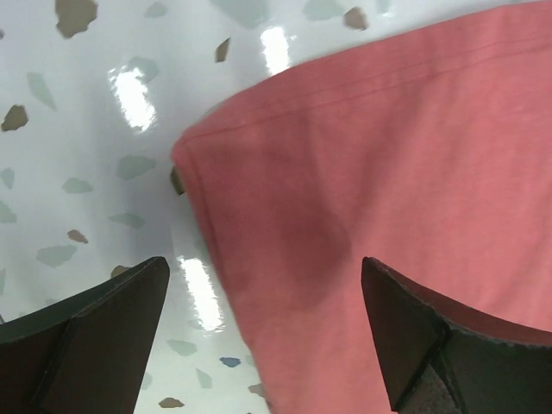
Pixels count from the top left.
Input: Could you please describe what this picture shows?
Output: A dusty-red piece of fabric with stitched edges lies on a glossy, pale speckled surface, with two dark gripper fingers reaching in from the bottom of the view.
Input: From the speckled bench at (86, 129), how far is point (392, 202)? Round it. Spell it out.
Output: six inches
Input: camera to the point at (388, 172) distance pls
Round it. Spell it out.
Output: six inches
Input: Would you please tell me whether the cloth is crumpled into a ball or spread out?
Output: The visible part of the cloth is spread out fairly flat.
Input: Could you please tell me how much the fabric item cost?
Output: Sorry, the photo can't tell me that.
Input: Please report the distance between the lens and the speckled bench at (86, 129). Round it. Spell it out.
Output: five inches
